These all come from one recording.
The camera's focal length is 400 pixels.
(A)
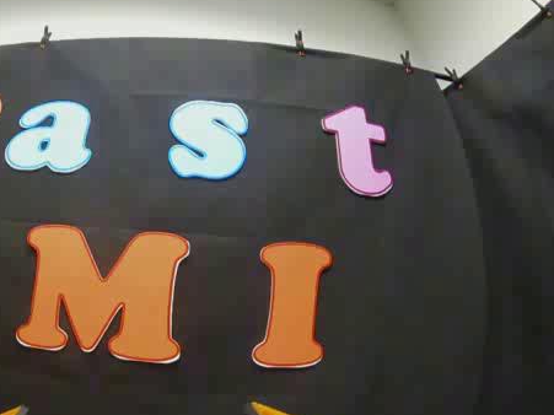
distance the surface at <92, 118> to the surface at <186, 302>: 590 mm.
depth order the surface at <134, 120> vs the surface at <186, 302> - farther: The surface at <134, 120>.
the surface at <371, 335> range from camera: 864 mm.
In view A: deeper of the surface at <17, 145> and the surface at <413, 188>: The surface at <413, 188>.
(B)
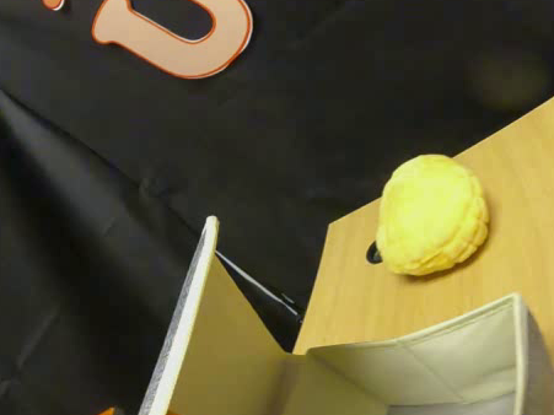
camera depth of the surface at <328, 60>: 671 mm.
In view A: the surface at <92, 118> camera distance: 940 mm.
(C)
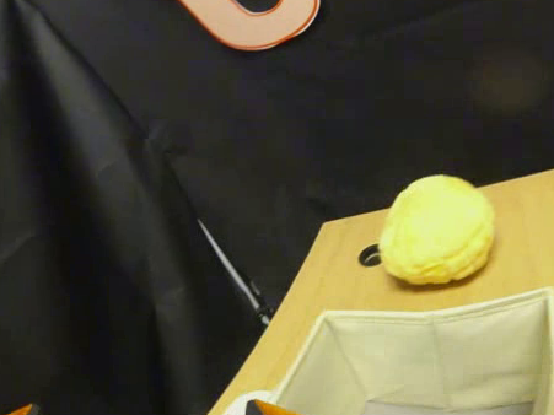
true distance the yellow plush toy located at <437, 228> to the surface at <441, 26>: 389 mm.
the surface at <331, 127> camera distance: 773 mm.
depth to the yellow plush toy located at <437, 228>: 468 mm.
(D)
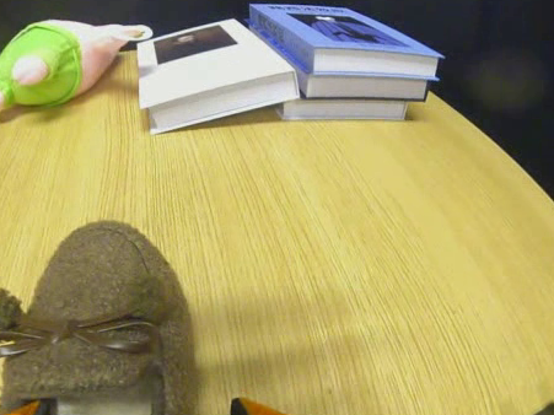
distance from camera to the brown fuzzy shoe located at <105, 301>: 153 mm.
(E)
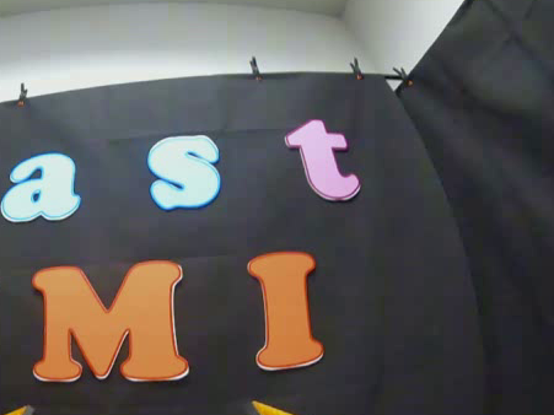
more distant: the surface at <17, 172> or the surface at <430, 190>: The surface at <430, 190>.
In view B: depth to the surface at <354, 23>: 607 mm.
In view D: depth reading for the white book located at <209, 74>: 414 mm.
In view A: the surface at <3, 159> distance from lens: 843 mm.
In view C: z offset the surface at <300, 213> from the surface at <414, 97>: 255 mm.
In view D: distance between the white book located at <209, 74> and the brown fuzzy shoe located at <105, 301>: 336 mm.
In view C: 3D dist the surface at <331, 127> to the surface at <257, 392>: 552 mm.
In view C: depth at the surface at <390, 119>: 714 mm.
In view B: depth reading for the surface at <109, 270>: 813 mm.
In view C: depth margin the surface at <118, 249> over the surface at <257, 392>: 250 mm.
